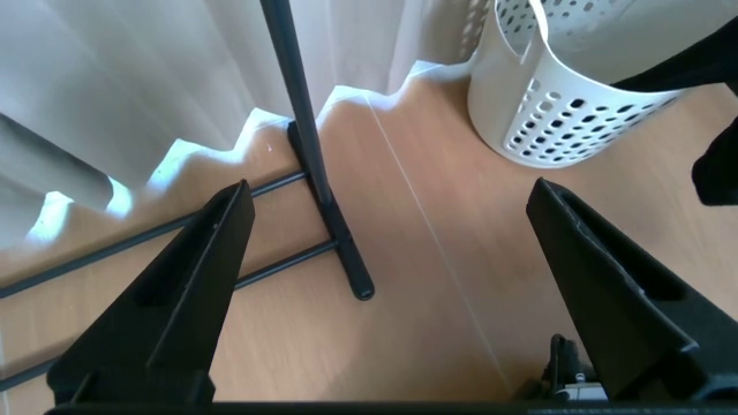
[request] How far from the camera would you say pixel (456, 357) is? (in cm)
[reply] Its depth is about 70.0 cm.
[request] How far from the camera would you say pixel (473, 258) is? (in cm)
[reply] Its depth is about 76.0 cm.
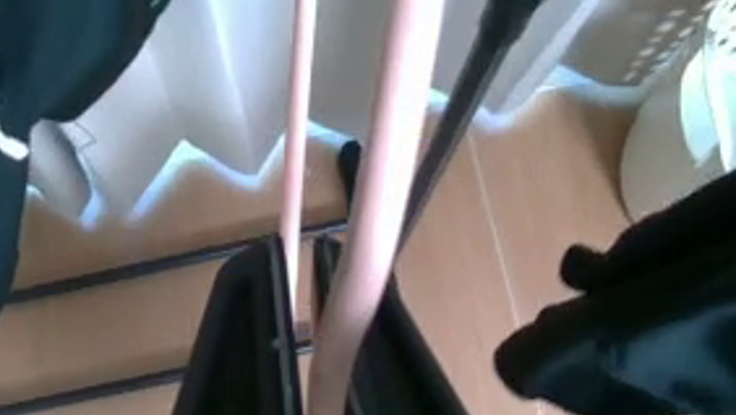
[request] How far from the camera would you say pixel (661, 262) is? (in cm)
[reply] Its depth is about 46.0 cm.
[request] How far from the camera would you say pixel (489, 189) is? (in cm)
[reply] Its depth is about 132.5 cm.
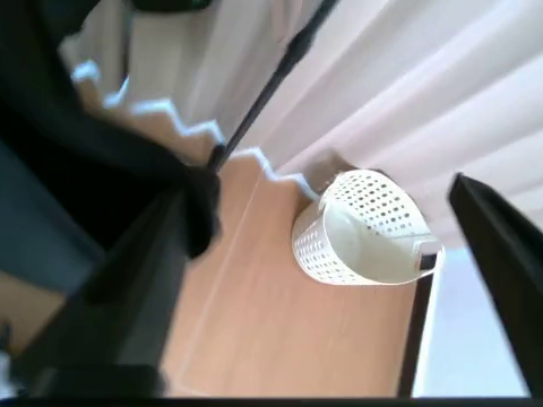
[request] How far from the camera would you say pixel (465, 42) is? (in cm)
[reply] Its depth is about 69.9 cm.
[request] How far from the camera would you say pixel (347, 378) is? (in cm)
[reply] Its depth is about 135.8 cm.
